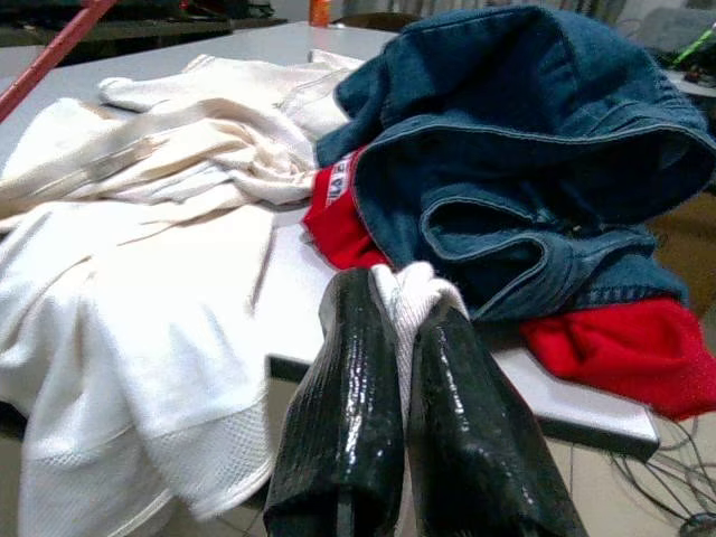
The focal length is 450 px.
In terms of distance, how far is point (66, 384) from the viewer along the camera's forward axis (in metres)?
0.23

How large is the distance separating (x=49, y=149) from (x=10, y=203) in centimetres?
5.7

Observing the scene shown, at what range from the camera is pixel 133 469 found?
0.766 ft

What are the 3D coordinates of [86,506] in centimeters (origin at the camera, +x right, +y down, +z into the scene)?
(-14.5, 12.8, 24.3)

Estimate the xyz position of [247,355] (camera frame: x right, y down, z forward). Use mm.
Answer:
(-52, 42, 215)

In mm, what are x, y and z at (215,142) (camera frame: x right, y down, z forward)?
(-101, -89, 321)

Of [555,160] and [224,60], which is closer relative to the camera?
[555,160]

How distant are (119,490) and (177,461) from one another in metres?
0.07

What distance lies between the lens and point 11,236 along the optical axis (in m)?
0.25

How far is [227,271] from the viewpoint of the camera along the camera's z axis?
0.869ft

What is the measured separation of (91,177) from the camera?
0.978ft

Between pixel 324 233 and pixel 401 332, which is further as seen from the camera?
pixel 324 233

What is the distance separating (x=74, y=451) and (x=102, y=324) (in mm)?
68

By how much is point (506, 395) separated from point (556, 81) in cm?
24.0

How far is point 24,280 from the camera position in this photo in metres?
0.24

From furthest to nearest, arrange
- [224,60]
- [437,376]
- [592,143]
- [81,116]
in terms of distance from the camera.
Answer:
[224,60], [81,116], [592,143], [437,376]

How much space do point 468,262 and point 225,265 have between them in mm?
141

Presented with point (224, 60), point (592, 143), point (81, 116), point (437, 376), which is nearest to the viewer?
point (437, 376)

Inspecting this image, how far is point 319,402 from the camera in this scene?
63 mm

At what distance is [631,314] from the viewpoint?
220 millimetres

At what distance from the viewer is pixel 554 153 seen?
0.23 m

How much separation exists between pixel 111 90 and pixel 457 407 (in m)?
0.59

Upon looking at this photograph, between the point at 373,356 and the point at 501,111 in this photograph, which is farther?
the point at 501,111
